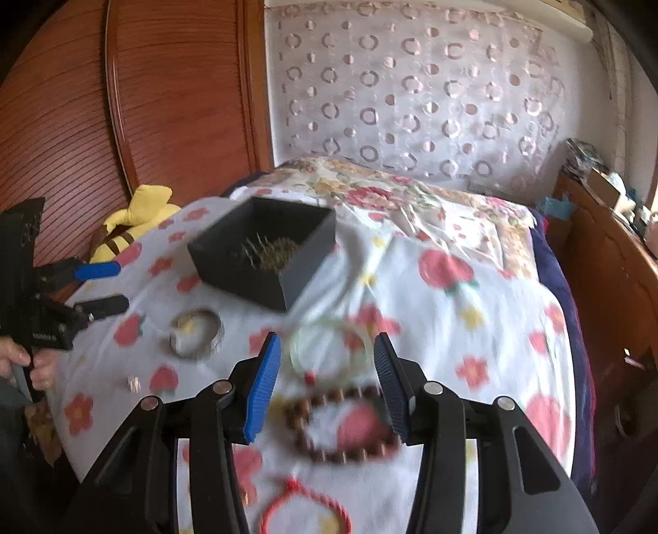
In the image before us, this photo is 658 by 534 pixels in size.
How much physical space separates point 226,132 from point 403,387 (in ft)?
4.22

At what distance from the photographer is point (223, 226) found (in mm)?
294

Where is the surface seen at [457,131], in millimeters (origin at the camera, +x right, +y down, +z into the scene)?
(966, -1084, 1465)

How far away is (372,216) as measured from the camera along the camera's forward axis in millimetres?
920

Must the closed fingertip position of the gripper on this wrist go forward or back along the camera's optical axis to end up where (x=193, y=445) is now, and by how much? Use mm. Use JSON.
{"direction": "back", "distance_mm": 82}

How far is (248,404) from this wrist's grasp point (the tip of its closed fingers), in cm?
6.7

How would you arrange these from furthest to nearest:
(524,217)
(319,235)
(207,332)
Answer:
(524,217)
(319,235)
(207,332)

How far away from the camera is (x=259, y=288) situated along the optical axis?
0.23 m

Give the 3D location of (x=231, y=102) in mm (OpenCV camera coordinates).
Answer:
(-461, -842, 941)

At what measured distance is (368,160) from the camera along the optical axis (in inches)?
75.60

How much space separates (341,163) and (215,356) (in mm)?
1331

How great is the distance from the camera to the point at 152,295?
0.27 metres

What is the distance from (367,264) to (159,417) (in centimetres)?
27.0

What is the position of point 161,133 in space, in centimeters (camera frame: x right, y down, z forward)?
(-62.7, -54.3, 68.4)

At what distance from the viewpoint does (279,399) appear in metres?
0.18

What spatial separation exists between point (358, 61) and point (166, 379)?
2132mm

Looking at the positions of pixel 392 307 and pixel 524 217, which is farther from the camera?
pixel 524 217

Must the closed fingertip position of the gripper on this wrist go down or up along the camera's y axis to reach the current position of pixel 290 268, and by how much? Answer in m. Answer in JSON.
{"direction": "up", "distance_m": 0.045}

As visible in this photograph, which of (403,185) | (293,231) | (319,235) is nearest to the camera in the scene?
(319,235)

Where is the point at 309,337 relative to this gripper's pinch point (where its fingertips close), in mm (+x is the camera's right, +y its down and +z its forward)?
(-18, 19, 97)

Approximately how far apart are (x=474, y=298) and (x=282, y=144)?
2313 millimetres

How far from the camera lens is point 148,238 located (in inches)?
14.86

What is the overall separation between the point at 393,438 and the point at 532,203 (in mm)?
2142

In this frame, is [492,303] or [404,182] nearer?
[492,303]

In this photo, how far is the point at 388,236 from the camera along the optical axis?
1.133 ft

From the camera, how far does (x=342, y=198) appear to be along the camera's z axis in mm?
1021

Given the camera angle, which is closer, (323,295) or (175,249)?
(323,295)
